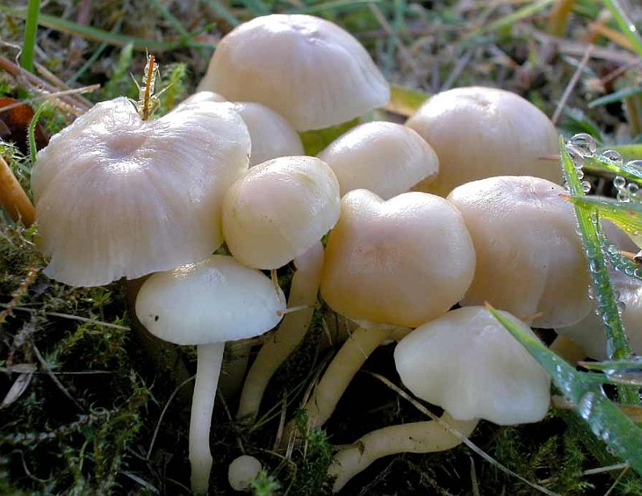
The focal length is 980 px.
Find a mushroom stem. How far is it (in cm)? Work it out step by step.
Location: (285, 331)
Edges: (240, 418), (322, 245)
Size in pixels = √((322 - 240)² + (418 - 245)²) = 191 px
Actual size ≈ 3.2 cm
Distance = focal length × actual size / size in pixels = 980 × 3.2 / 191 = 16.4 cm
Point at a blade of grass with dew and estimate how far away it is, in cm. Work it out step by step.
Location: (600, 276)
Edges: (562, 139), (634, 404)
Size in pixels = √((634 - 562)² + (404 - 139)²) = 275 px
Actual size ≈ 4.2 cm
Distance = focal length × actual size / size in pixels = 980 × 4.2 / 275 = 15.0 cm
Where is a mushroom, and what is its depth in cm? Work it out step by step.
Location: (283, 238)
Edges: (254, 416), (290, 156)
Size in pixels = √((290 - 254)² + (416 - 156)²) = 262 px
Actual size ≈ 3.8 cm
Distance = focal length × actual size / size in pixels = 980 × 3.8 / 262 = 14.2 cm
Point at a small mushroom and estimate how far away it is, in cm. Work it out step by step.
Location: (388, 276)
Edges: (309, 422), (434, 196)
Size in pixels = √((434 - 309)² + (422 - 196)²) = 258 px
Actual size ≈ 3.9 cm
Distance = focal length × actual size / size in pixels = 980 × 3.9 / 258 = 14.8 cm
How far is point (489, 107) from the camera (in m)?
0.179
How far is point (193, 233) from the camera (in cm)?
14.5
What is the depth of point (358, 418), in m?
0.169
